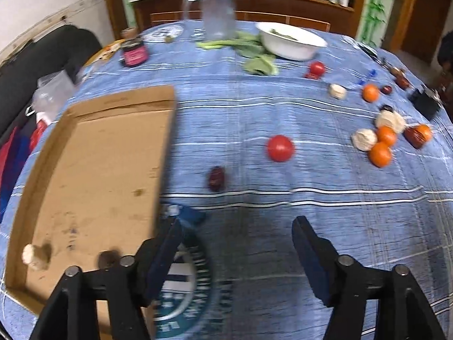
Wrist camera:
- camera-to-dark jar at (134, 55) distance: 36 centimeters
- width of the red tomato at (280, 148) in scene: 3 centimeters
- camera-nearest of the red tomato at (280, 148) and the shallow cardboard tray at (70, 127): The red tomato
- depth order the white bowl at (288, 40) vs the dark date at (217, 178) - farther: The white bowl
